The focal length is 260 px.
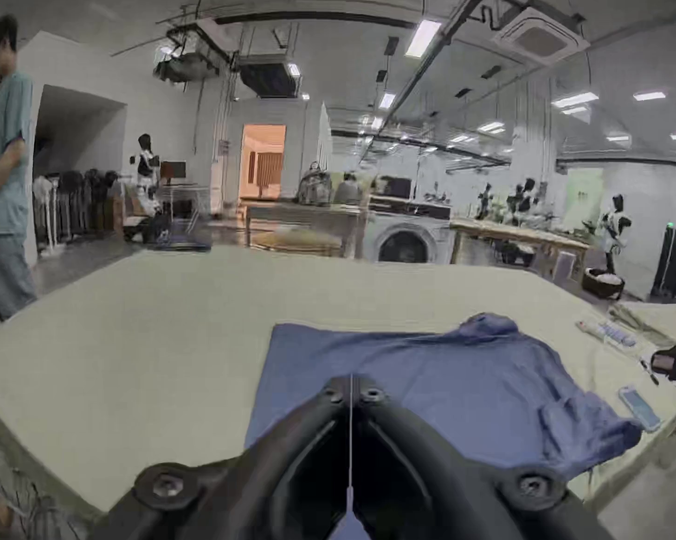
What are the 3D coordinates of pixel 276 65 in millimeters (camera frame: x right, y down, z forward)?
(-1283, -4095, 4178)

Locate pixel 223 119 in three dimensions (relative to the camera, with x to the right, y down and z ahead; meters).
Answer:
(-2.818, -3.627, 5.359)

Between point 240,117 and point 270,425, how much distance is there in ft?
23.690

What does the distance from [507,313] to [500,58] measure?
8.052 m

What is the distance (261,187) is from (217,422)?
6771 mm

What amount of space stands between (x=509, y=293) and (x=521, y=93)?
7421 millimetres

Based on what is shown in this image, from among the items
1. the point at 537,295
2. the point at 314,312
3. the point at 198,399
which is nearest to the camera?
the point at 198,399

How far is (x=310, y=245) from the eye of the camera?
2.011 metres

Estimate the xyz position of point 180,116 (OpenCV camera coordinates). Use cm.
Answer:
(-363.8, -347.2, 468.1)

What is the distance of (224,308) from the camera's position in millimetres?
634

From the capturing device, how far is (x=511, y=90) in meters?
5.253

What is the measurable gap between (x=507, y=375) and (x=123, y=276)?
111.6 centimetres

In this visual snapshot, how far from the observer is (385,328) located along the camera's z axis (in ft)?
2.087

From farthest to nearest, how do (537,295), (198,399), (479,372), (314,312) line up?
(537,295) > (314,312) > (479,372) > (198,399)

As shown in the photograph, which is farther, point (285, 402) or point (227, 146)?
point (227, 146)

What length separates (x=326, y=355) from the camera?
507mm

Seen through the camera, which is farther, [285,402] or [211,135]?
[211,135]

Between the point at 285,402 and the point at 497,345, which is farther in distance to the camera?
the point at 497,345

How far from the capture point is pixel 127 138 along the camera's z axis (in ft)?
11.145

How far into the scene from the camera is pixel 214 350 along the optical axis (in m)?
0.477

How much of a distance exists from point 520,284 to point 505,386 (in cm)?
83.7

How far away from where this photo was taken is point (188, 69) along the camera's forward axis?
12.924 ft

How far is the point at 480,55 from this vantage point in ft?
16.104
